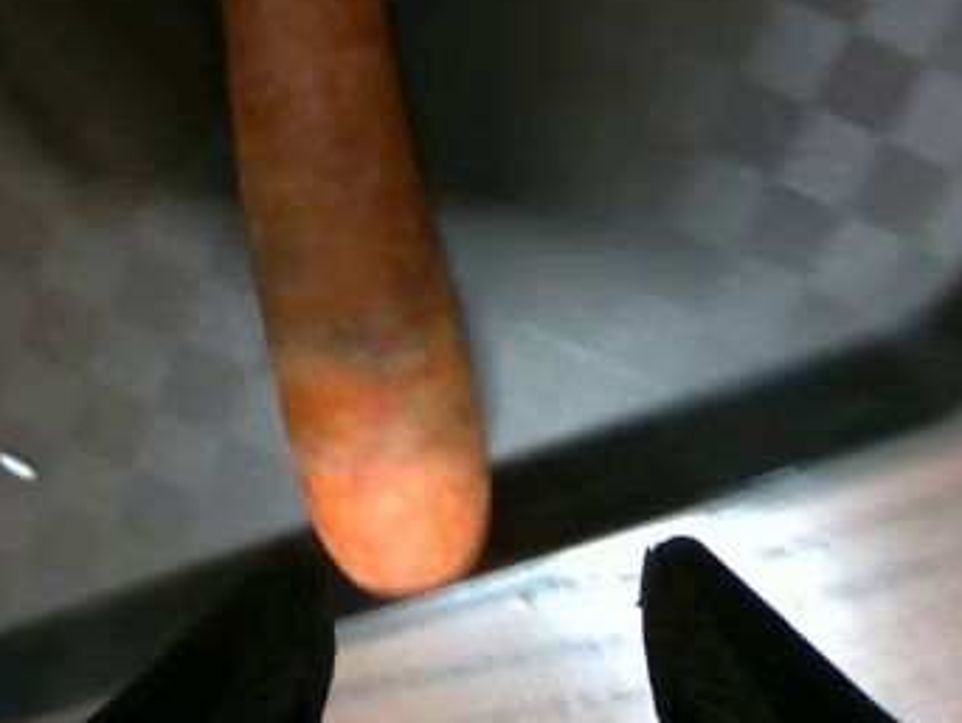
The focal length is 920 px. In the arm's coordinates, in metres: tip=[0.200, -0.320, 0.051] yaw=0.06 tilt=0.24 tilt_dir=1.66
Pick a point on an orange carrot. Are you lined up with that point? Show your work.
Orange carrot: at (353, 279)
Spot straight below the gripper: (471, 455)
Error right in the picture ≈ -0.016 m
Error up in the picture ≈ 0.025 m
Picture right, in the arm's axes = (cos(yaw), sin(yaw)) = (cos(0.06), sin(0.06)) = (0.998, 0.060)
Picture up, in the arm's axes = (-sin(yaw), cos(yaw)) = (-0.060, 0.998)
Move = error right × picture right + error up × picture up = -0.016 × (0.998, 0.060) + 0.025 × (-0.060, 0.998) = (-0.017, 0.024) m
Goal = tip + move = (0.200, -0.320) + (-0.017, 0.024) = (0.183, -0.296) m
Distance to move = √((-0.017)² + 0.024²) = 0.029 m
Lined up (within 0.02 m)? 0.029 ≥ 0.02, so no
